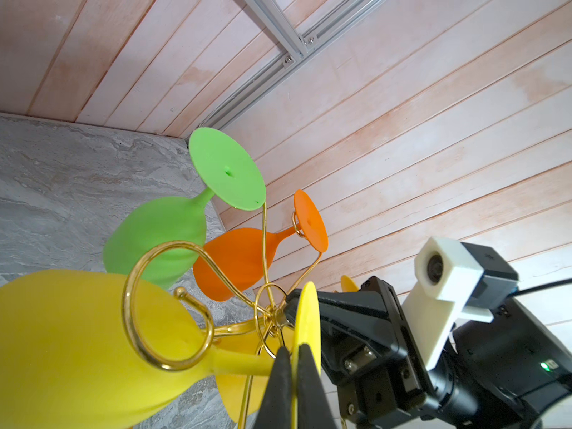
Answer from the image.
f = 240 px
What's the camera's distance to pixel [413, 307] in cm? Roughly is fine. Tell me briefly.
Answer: Around 19 cm.
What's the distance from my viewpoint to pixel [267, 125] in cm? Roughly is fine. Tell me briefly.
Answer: I'd estimate 65 cm.
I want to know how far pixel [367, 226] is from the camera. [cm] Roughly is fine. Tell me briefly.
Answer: Maybe 59 cm.
